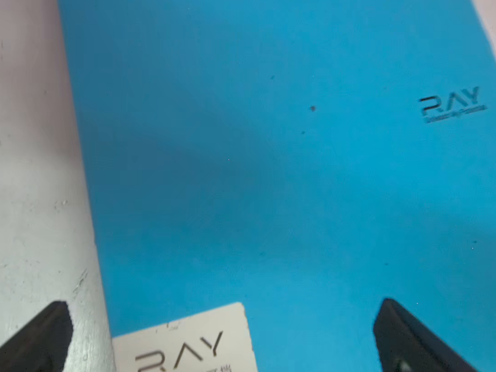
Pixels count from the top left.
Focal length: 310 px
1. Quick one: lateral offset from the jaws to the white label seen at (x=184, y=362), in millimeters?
Something like 13 millimeters to the left.
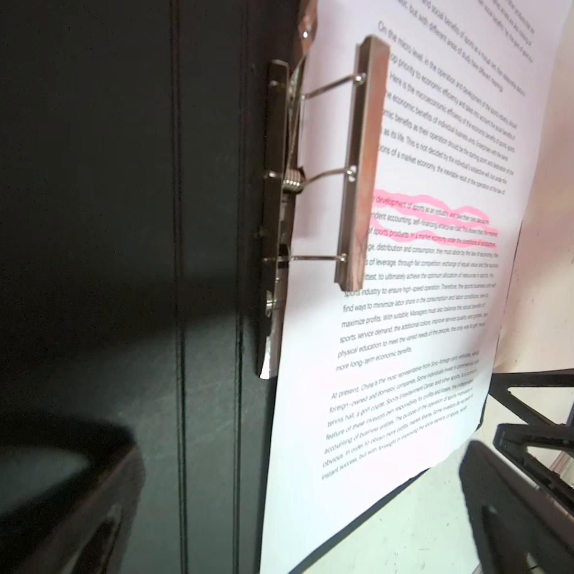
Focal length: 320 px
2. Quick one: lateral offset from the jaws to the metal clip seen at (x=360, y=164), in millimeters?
Something like 22 millimeters to the right.
